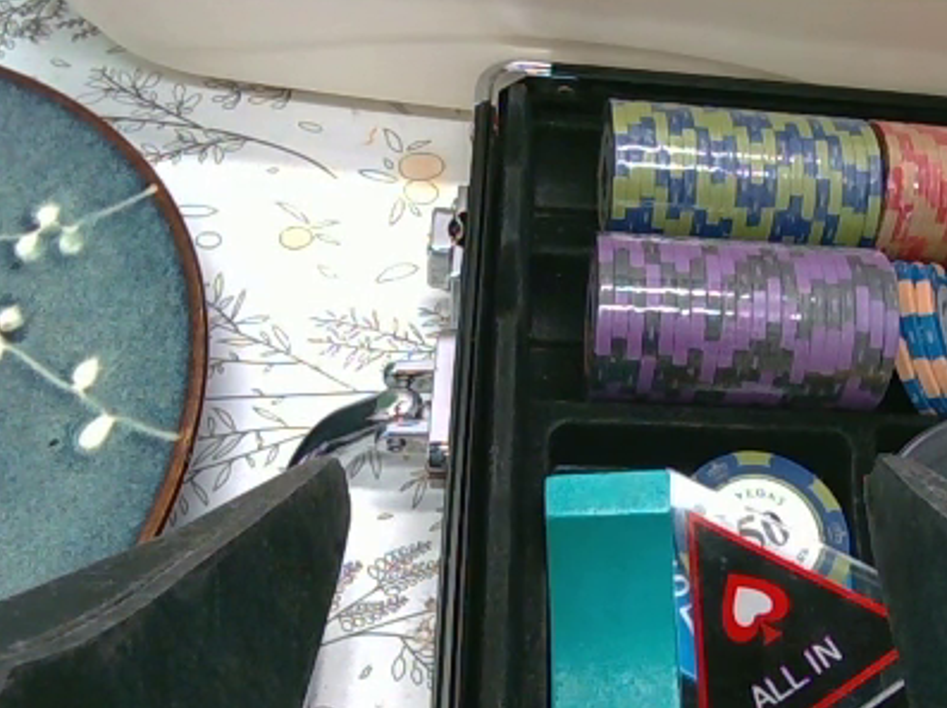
Ignoring sideways offset, the blue plate near (27, 344) is ahead of the fingertips along the gripper's axis by 6 cm.
In this image, the blue plate near (27, 344) sits on the gripper's left.
